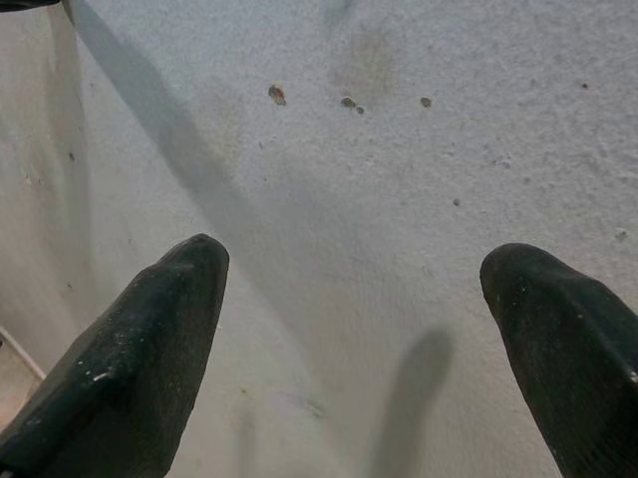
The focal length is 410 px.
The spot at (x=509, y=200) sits 0.12 meters from the camera.
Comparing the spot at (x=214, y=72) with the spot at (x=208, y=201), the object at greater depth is the spot at (x=208, y=201).
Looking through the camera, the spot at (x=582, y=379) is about 0.07 meters away.
